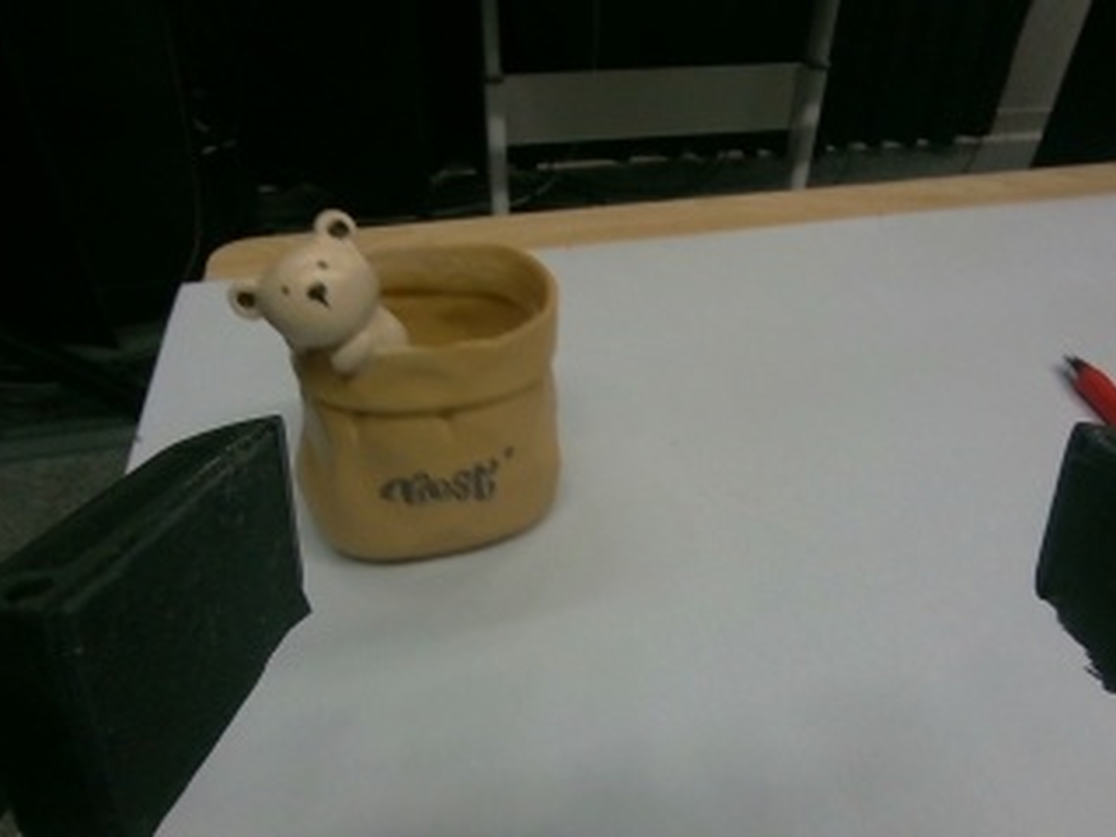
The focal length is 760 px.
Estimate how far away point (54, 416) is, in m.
1.275
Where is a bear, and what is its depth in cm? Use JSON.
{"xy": [315, 294], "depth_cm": 17.8}
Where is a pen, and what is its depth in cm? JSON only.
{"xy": [1110, 406], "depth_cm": 30.6}
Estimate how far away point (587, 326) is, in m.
0.361
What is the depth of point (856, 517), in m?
0.263
